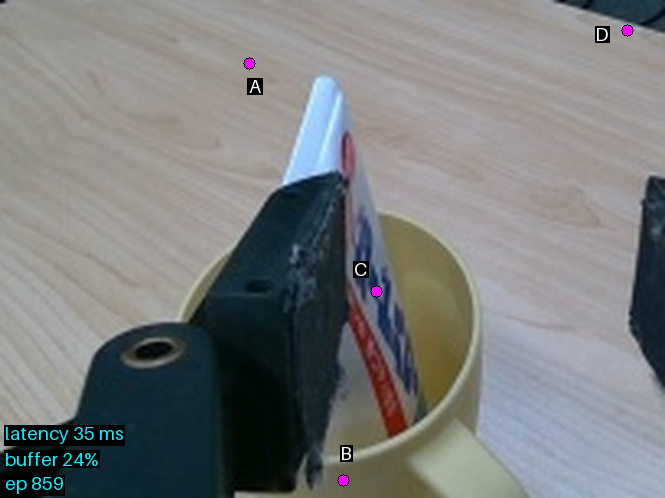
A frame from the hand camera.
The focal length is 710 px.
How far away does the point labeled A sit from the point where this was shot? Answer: 47.9 centimeters
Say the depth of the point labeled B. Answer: 17.8 centimeters
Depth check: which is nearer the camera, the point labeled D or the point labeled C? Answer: the point labeled C
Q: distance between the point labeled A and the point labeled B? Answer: 35.6 centimeters
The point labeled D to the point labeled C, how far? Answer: 34.5 centimeters
